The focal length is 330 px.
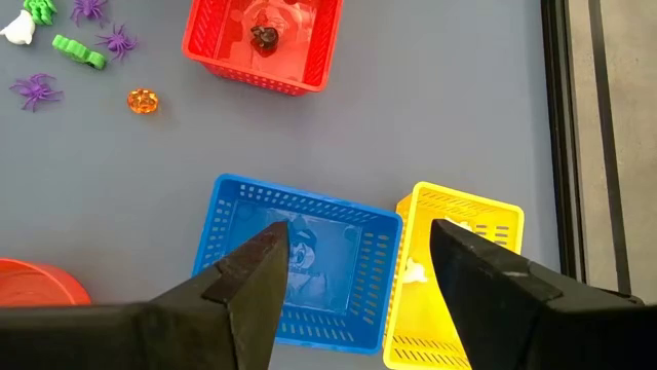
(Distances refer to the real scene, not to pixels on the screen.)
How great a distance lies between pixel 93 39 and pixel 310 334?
308 mm

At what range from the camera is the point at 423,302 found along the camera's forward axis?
1.081 ft

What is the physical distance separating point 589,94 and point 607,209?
526 mm

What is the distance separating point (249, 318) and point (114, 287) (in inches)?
10.34

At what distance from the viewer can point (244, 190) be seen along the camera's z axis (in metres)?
0.267

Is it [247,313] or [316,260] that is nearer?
[247,313]

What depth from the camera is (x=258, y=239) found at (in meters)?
0.089

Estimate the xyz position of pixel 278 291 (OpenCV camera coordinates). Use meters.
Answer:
(-0.013, 0.029, 0.090)

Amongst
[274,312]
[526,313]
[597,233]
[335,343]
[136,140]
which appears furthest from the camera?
[597,233]

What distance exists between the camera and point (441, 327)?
1.086 ft

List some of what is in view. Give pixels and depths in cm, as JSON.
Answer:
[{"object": "blue basket", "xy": [298, 261], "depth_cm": 30.6}]

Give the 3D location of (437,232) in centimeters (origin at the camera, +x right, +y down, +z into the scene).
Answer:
(3.3, 1.5, 9.9)

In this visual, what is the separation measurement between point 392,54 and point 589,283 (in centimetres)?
33.1

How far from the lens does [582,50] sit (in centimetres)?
152.8

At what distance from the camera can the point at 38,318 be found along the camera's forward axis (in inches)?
1.37

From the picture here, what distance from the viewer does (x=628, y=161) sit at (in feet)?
4.957

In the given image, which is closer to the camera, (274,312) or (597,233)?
(274,312)

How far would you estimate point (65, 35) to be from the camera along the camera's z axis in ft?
0.920
